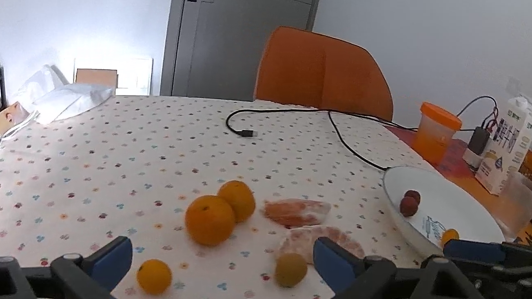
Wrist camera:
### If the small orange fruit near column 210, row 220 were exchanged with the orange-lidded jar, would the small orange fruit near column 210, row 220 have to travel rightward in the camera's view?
yes

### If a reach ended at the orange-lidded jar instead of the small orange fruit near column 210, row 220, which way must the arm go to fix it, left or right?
left

